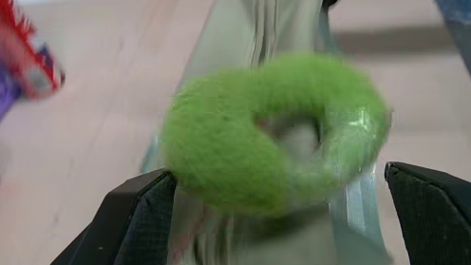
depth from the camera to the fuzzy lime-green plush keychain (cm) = 10
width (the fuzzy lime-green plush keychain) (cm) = 4
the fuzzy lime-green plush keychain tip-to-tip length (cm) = 7
